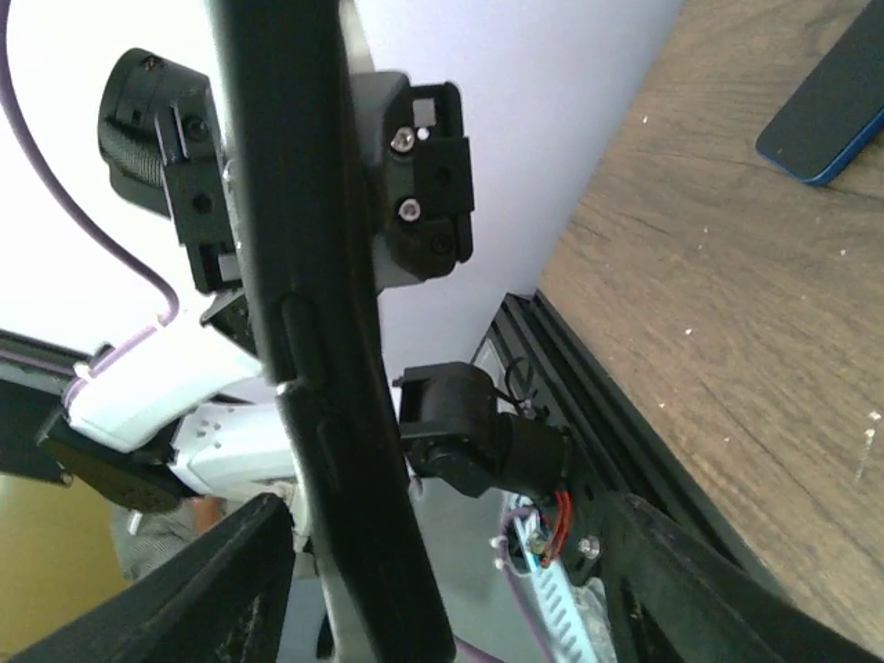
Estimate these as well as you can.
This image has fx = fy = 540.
Question: The phone at 833,113 is the target. How far do I shift sideways and vertically to align? Round it.
Answer: 9 inches right, 2 inches up

Question: How far must the end effector move forward until its tips are level with the phone at 833,113? Round it.
Answer: roughly 10 inches

